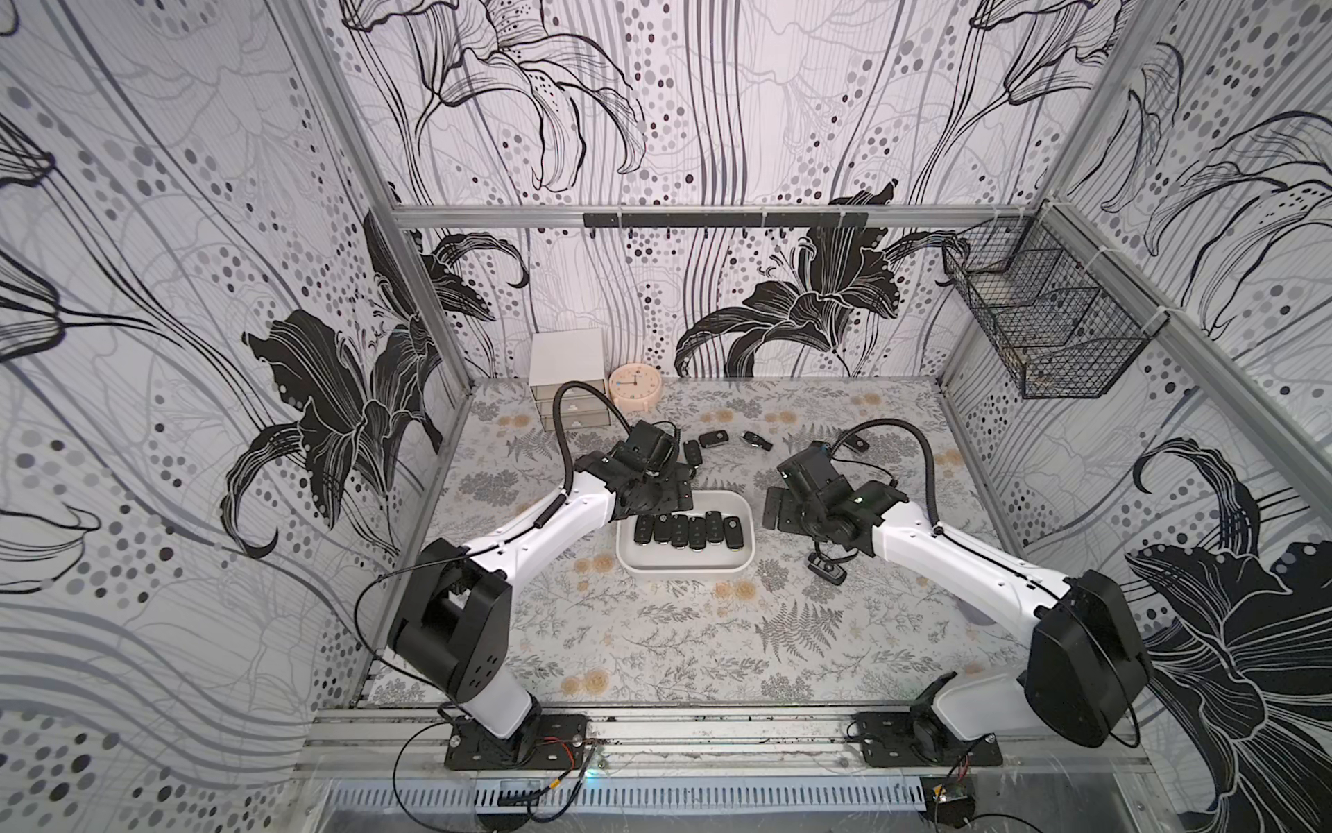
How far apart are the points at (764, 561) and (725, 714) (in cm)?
26.3
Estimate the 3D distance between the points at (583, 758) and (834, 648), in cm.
42.5
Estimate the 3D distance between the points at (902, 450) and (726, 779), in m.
0.721
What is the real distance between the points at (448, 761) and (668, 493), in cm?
50.1
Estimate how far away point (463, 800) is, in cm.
71.3
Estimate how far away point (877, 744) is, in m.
0.747
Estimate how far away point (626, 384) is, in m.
1.194
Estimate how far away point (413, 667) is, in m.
0.464
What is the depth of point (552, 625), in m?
0.868
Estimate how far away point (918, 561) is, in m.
0.544
